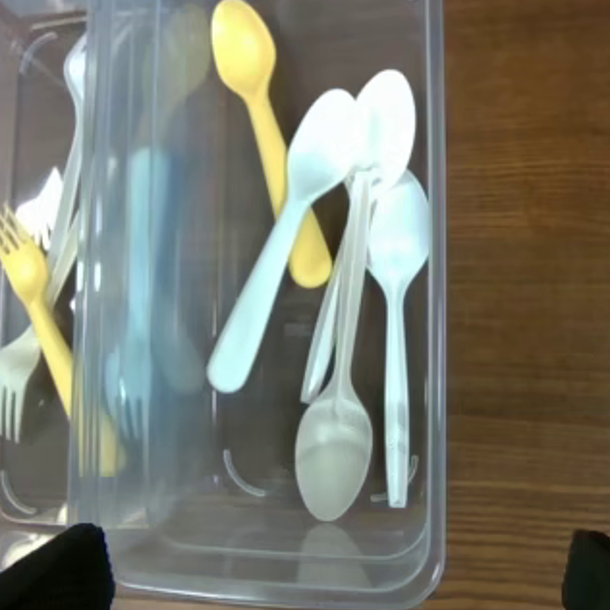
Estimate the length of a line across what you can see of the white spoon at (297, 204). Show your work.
Real span ≈ 15.8 cm
Edge pixels: (210, 379), (351, 96)
Span in pixels = √((351 − 210)² + (379 − 96)²) = 316 px
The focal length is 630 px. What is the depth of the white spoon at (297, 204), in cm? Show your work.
Depth = focal length × real span ÷ span in pixels = 630 × 15.8 ÷ 316 = 31.5 cm
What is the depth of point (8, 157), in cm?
37.1
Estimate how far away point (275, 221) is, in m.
0.315
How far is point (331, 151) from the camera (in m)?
0.305
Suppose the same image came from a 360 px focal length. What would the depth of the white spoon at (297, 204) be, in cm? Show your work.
Depth = focal length × real span ÷ span in pixels = 360 × 15.8 ÷ 316 = 18.0 cm
